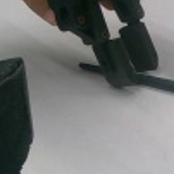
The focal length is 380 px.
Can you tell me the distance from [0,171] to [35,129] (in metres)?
0.19

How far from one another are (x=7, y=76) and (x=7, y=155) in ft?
0.05

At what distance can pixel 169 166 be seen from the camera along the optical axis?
21.3 centimetres

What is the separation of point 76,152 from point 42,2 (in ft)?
0.36

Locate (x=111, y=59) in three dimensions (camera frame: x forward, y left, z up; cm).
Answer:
(27.9, -1.8, 2.0)

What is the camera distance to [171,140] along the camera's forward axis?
0.761 ft

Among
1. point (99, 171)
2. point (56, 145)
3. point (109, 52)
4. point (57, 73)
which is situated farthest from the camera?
point (57, 73)

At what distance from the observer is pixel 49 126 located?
0.889ft

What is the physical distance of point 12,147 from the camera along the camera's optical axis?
8.6 centimetres

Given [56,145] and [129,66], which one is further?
[129,66]

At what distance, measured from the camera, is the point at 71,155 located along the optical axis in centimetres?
24.0

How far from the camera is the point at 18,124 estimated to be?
88mm

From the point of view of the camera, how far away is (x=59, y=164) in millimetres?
235

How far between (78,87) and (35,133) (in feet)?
0.19

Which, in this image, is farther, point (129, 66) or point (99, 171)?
point (129, 66)

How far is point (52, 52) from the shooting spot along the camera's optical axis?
1.235ft

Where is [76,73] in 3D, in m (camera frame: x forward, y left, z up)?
(0.332, 0.008, 0.012)

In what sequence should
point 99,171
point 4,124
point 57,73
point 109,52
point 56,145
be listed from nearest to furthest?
1. point 4,124
2. point 99,171
3. point 56,145
4. point 109,52
5. point 57,73

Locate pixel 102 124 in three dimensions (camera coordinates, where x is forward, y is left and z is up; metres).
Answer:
(0.260, -0.011, -0.025)

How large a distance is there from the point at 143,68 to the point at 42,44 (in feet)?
0.45

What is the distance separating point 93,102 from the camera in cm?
28.6

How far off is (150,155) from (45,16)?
5.13 inches
